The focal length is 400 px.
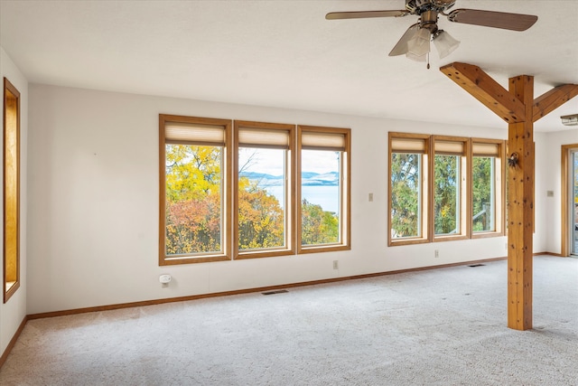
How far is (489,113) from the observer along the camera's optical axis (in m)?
5.81

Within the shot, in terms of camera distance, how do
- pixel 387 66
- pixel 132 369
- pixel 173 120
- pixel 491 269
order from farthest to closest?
pixel 491 269 > pixel 173 120 > pixel 387 66 > pixel 132 369

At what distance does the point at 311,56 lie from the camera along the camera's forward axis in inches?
130

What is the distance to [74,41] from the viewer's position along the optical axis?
292 cm

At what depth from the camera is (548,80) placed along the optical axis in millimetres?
4020

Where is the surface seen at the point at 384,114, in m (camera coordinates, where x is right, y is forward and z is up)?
(1.41, 5.86, 1.16)

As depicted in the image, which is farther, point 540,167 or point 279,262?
point 540,167

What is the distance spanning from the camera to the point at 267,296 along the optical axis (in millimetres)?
4914

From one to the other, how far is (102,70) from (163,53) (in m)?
0.85

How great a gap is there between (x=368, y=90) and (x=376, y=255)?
2.69 m

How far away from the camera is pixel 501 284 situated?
5.50 meters

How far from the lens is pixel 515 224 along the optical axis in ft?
12.5

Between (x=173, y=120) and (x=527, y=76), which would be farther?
(x=173, y=120)

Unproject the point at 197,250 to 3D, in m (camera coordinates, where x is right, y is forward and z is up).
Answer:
(-1.16, 4.99, -0.73)

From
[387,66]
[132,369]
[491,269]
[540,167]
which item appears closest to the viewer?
[132,369]

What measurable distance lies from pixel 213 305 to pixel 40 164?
7.86ft

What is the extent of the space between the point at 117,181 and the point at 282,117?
2.24 m

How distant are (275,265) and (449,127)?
3.84 metres

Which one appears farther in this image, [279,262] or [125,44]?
[279,262]

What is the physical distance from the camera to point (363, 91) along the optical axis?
14.8 feet

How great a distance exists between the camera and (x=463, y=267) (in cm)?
666

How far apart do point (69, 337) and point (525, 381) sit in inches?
148

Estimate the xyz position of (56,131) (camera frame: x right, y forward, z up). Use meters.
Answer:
(-2.47, 4.20, 0.65)
